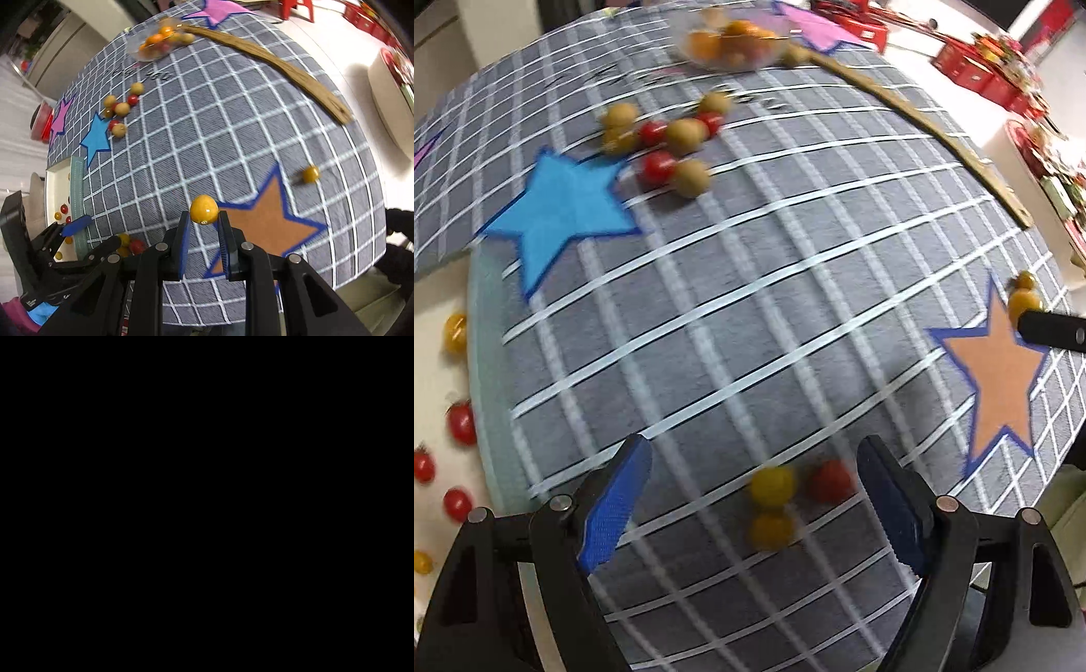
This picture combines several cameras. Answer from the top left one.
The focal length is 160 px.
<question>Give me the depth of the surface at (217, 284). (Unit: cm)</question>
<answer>17 cm</answer>
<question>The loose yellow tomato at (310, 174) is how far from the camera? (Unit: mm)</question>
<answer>148 mm</answer>
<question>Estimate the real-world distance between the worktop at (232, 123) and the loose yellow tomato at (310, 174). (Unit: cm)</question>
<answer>11 cm</answer>
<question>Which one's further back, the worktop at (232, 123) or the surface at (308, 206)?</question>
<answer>The worktop at (232, 123)</answer>
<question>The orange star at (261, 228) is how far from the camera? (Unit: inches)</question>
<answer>7 in</answer>
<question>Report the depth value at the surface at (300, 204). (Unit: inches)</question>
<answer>6 in</answer>
